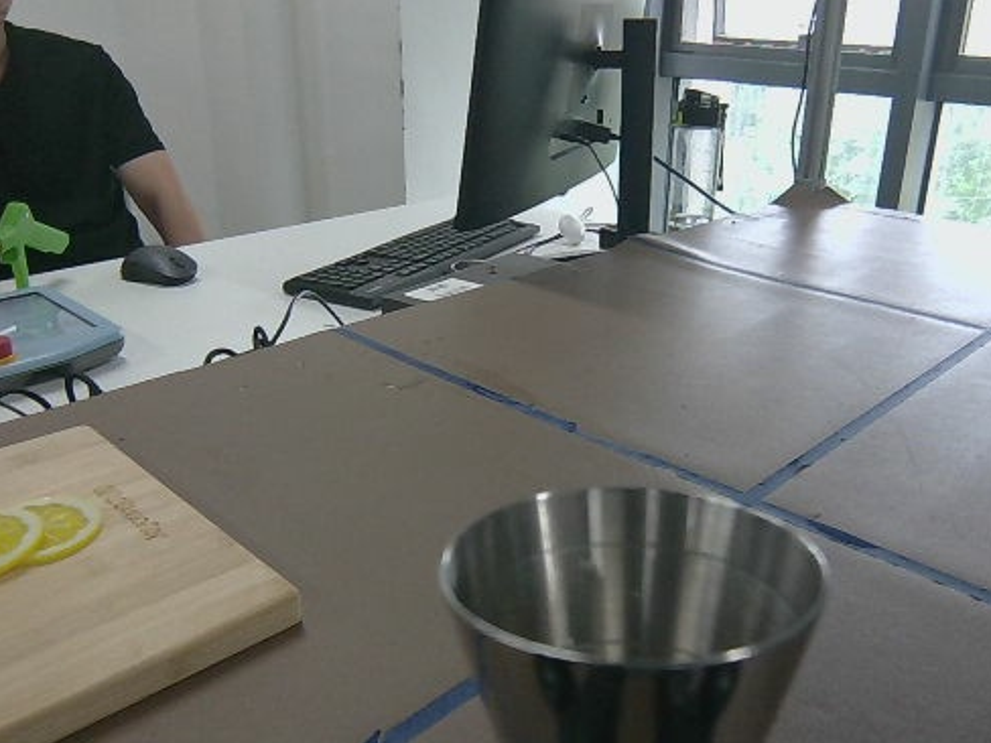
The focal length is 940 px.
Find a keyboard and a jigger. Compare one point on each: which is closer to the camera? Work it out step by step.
Keyboard: at (415, 258), depth ≈ 128.8 cm
Jigger: at (636, 620), depth ≈ 18.9 cm
Depths: 18.9 < 128.8
Answer: jigger
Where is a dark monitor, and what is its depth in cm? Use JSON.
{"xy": [563, 39], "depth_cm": 103.8}
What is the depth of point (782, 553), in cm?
17.3
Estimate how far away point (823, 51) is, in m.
1.261
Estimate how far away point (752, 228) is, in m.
1.141
